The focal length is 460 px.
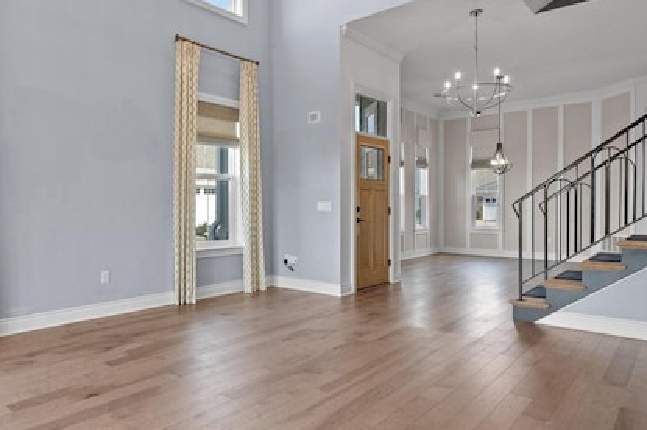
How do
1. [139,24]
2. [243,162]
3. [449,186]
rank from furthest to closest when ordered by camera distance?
[449,186]
[243,162]
[139,24]

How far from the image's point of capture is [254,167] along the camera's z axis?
6.01m

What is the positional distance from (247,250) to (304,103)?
6.93ft

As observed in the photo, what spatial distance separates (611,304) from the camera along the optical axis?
4439 mm

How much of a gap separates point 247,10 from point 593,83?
23.2ft

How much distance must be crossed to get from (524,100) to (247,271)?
784cm

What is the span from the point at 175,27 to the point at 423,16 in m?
2.98

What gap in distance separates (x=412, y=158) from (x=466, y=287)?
14.9 ft

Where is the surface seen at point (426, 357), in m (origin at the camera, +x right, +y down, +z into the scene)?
(0.75, 1.07, 3.62)

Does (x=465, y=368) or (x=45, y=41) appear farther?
(x=45, y=41)

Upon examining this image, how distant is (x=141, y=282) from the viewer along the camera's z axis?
4866 mm

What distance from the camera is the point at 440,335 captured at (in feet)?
13.9

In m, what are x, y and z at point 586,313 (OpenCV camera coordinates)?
(2.36, 0.90, 4.54)

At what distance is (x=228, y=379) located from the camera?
3012 mm

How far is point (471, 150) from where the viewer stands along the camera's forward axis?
11311mm

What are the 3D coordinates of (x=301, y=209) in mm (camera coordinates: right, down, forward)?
(-323, -78, 6235)

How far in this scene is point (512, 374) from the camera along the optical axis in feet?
10.9

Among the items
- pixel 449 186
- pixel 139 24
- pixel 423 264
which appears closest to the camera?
pixel 139 24

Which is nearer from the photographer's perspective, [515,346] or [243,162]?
[515,346]

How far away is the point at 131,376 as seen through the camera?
9.80 feet

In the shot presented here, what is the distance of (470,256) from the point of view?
36.2 ft

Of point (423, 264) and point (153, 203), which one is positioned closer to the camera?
point (153, 203)

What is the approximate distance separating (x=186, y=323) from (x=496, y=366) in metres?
2.72
